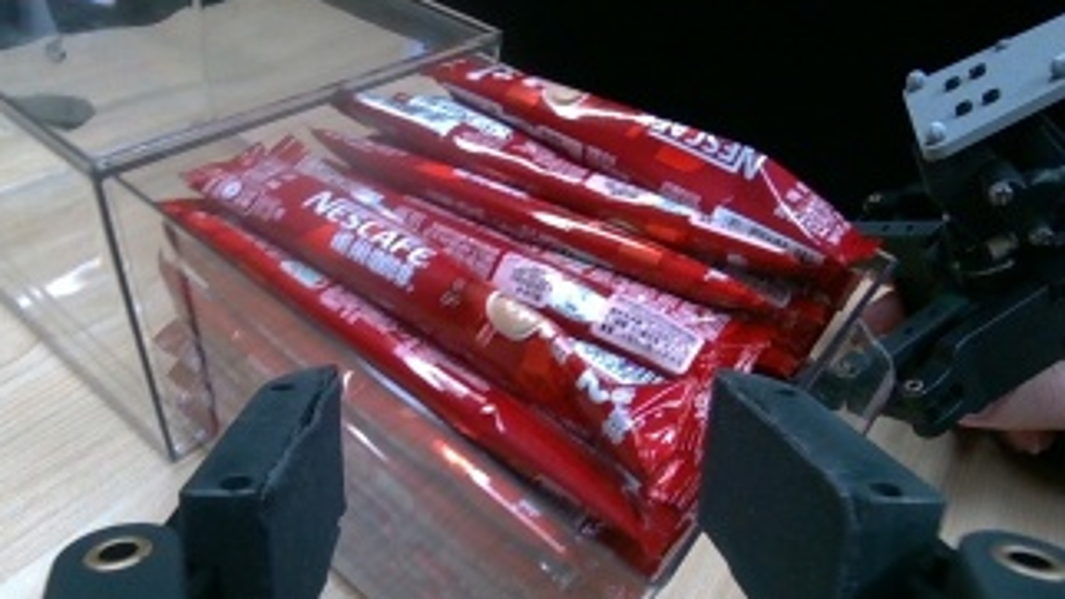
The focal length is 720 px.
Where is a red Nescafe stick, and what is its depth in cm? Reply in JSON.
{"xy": [537, 223], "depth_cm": 19.1}
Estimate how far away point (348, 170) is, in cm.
21.1
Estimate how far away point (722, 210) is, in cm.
20.0
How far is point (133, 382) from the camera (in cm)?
22.2
